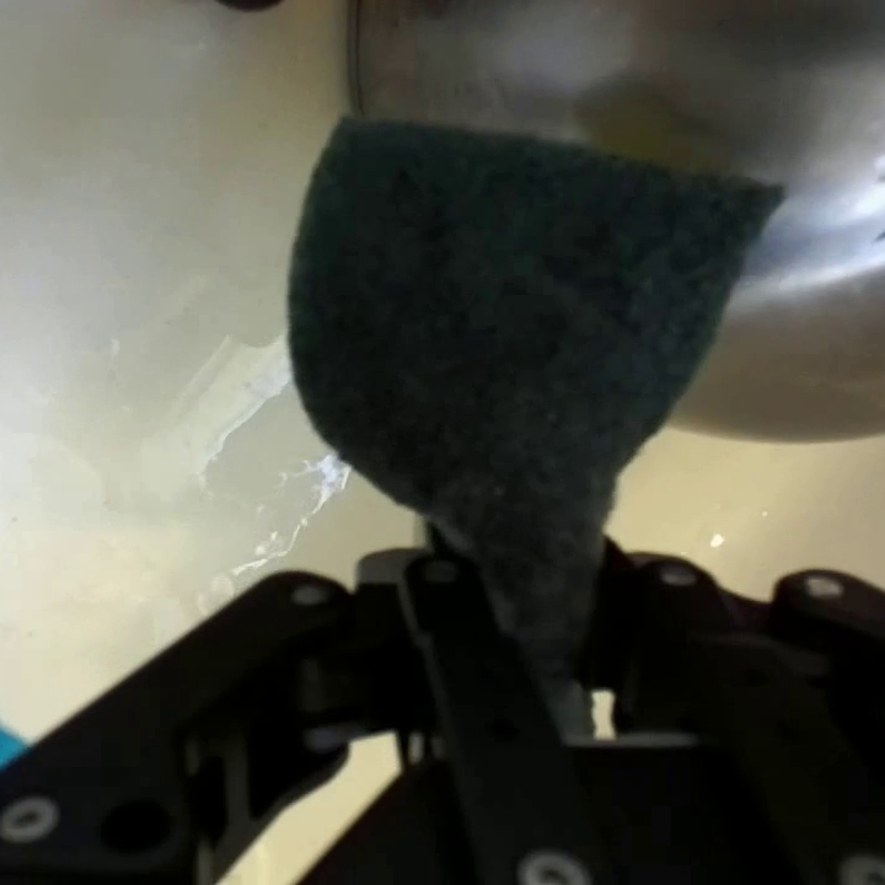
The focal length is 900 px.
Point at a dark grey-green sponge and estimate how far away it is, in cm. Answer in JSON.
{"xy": [516, 268], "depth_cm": 12.9}
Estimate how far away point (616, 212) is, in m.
0.127
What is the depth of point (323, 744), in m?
0.122
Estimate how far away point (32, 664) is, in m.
0.281
